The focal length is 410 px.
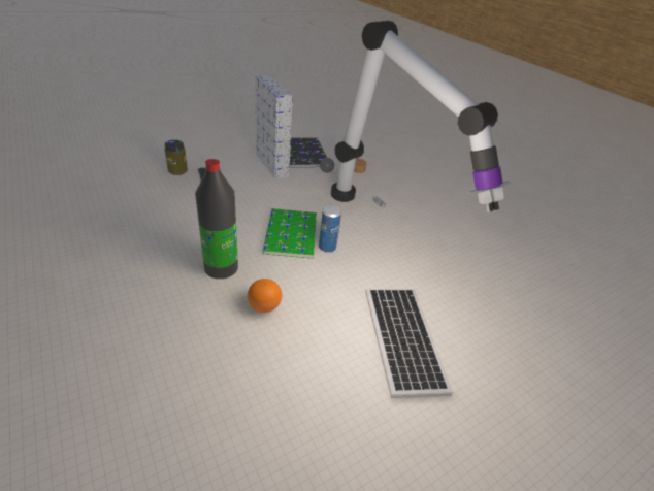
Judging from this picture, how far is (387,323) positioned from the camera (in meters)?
0.97

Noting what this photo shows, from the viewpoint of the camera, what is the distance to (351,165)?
1.31 meters

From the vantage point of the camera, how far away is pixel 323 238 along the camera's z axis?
113.9cm

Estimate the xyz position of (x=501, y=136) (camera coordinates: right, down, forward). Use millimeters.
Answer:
(845, -527, 1974)

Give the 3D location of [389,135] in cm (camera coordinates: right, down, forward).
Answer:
(28.3, -49.8, 184.9)

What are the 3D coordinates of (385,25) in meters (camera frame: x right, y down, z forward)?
(0.148, -0.558, 1.033)

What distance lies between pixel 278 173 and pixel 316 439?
3.078 ft

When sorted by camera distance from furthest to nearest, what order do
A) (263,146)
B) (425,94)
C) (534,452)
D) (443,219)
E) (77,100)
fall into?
1. (425,94)
2. (77,100)
3. (263,146)
4. (443,219)
5. (534,452)

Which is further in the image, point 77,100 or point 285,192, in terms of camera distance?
point 77,100

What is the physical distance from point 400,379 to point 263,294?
0.35 m

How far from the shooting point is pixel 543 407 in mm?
853

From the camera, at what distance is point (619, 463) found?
777 mm

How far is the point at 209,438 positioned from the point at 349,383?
0.29 metres

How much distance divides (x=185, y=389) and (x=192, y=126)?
48.82 inches

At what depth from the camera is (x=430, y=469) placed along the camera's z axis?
0.73 metres

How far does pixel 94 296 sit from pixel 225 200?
1.290 ft

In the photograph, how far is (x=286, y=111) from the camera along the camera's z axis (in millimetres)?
1315

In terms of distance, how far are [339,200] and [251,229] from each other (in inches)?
13.00

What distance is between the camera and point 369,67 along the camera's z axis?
109.8 centimetres

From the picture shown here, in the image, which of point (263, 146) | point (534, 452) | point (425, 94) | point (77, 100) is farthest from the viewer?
point (425, 94)

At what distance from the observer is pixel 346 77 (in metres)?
2.44

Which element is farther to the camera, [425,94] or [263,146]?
[425,94]

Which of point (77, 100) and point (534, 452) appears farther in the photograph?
point (77, 100)
